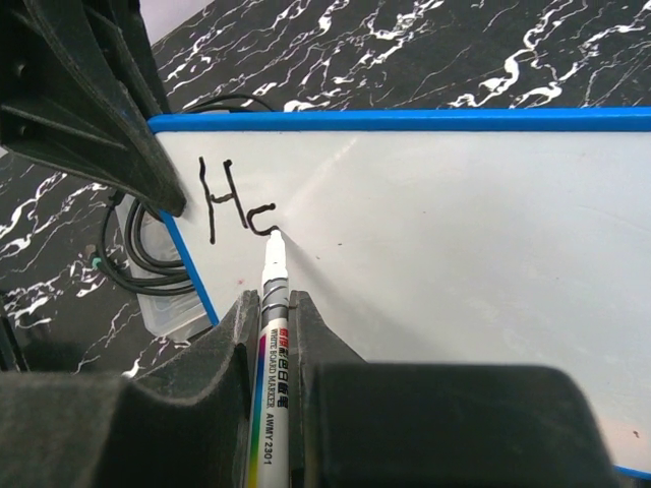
Tell me how far it is between the surface at (130, 65) and the surface at (577, 113). Report lengths in mm. No need to be exact.
=> 155 millimeters
Tell me how far it is between the surface at (151, 199) and the surface at (300, 226). Report lengths in mm. No need to be exact.
=> 68 millimeters
Tell me how far it is between the surface at (452, 232) and the surface at (599, 112). Report lengths in mm. No need to be exact.
=> 59 millimeters
distance from camera to the surface at (577, 113) (mm)? No need to be exact.
=> 128 millimeters
What distance is the surface at (599, 112) from the camera at (mm)? No need to be exact.
=> 127 millimeters
Please tell me the depth of the surface at (452, 232) as seen from the camera. Report lengths in mm. No need to be exact.
=> 167 millimeters
